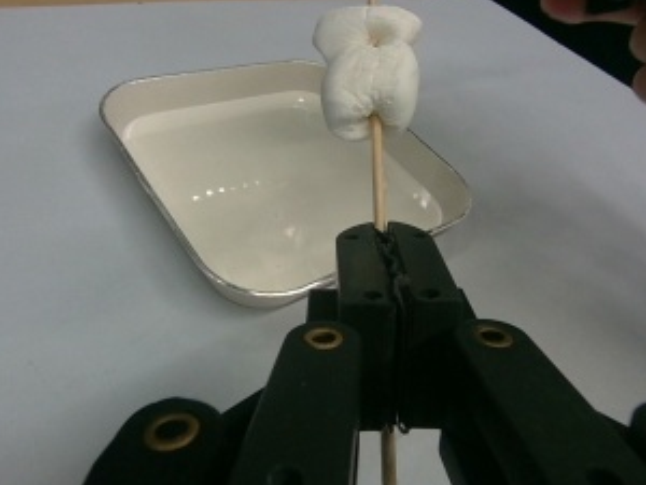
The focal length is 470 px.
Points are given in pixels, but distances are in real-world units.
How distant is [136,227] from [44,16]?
7.67 inches

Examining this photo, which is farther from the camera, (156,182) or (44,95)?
(44,95)

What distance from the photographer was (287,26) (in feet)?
1.21

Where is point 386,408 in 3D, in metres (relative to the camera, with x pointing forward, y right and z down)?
(0.082, 0.011, 0.029)

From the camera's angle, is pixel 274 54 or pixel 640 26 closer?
pixel 640 26

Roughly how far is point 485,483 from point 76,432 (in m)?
0.13

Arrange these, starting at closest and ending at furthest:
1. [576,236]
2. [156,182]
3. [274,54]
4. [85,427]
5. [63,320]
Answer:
1. [85,427]
2. [63,320]
3. [156,182]
4. [576,236]
5. [274,54]

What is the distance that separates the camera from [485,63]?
408 millimetres

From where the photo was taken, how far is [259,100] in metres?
0.29

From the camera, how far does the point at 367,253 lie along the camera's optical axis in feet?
0.32

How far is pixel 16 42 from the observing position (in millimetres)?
277

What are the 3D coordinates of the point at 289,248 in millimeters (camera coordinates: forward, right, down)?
(215, -15, 3)

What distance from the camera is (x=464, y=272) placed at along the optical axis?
0.23 metres

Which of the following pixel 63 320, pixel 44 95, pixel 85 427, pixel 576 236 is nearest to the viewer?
pixel 85 427

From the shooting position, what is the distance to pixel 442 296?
0.08 meters

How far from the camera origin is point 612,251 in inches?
10.67

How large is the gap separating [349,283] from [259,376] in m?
0.10

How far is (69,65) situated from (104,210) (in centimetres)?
12.0

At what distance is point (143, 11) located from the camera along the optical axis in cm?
33.5

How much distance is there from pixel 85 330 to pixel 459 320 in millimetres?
143

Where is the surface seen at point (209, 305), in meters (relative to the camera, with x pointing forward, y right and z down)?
(0.188, -0.045, 0.025)

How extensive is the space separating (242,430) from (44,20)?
332 millimetres

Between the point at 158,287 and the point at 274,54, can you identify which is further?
the point at 274,54
